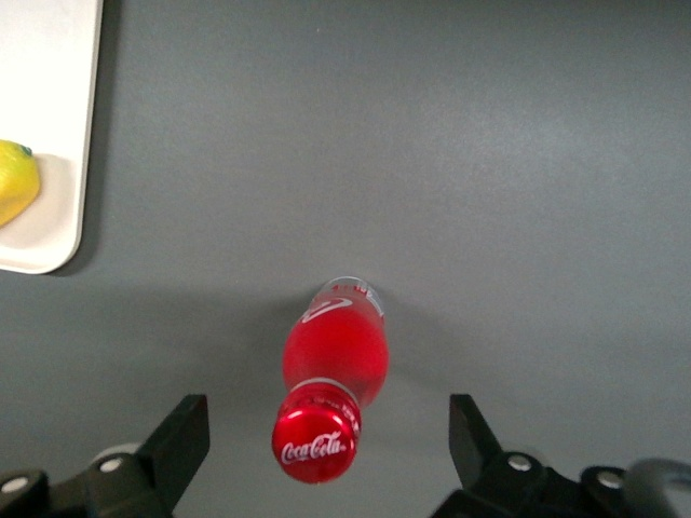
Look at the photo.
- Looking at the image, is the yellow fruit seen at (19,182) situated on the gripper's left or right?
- Left.
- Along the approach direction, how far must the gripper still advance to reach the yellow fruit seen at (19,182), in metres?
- About 0.131 m.
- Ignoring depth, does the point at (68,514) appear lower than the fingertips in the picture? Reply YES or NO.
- YES.
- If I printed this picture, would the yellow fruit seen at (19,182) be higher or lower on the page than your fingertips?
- Higher.
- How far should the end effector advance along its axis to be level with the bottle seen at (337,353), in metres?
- About 0.016 m.
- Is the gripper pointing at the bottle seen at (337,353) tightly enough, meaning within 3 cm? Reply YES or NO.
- YES.
